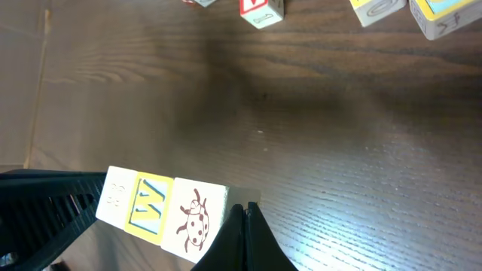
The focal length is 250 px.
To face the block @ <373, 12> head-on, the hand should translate 3.6 inches to the right and 3.1 inches up.
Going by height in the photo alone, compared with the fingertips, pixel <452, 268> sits lower.
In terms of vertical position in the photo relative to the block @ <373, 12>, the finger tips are further down.
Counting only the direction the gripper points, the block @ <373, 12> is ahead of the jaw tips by 4.6 inches.
